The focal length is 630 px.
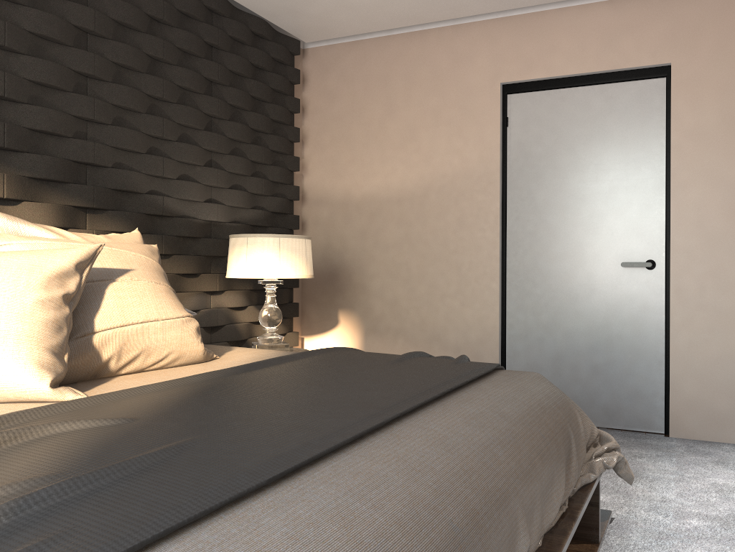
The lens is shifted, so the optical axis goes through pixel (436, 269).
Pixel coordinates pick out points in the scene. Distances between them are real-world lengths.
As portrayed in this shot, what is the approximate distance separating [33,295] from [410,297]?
9.17ft

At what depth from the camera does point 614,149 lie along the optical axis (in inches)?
146

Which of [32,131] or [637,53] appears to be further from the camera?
[637,53]

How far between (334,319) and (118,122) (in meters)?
1.92

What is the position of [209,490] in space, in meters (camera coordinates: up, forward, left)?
(-0.32, 0.91, 0.33)

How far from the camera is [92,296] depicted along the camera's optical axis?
1.75 meters

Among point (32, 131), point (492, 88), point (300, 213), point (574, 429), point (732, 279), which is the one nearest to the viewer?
point (574, 429)

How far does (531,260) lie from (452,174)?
29.6 inches

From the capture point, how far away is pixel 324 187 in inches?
175

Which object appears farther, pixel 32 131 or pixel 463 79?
pixel 463 79

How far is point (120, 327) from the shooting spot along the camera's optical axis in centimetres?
175

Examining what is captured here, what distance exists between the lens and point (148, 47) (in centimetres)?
315

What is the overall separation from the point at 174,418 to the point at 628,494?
6.58ft

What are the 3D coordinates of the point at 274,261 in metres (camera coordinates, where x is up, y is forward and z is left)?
(0.04, 3.23, 0.83)

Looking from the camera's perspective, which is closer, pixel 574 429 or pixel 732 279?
pixel 574 429

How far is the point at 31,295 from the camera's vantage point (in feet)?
4.89

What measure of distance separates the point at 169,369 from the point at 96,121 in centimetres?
156

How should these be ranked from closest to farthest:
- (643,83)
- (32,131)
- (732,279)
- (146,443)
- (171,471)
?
(171,471), (146,443), (32,131), (732,279), (643,83)

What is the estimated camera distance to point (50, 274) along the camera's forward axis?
155 centimetres

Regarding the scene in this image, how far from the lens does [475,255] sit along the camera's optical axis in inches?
157

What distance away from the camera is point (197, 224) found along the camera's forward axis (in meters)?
3.45

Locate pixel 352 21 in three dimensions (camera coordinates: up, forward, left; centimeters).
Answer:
(158, 401, 54)

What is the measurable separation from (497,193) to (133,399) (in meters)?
2.86
